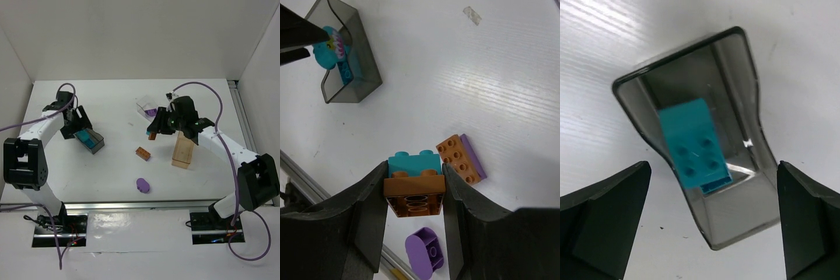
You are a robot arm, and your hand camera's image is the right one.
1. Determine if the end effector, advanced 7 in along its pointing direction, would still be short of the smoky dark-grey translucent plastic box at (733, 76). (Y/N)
N.
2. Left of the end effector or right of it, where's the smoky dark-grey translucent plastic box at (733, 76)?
Right.
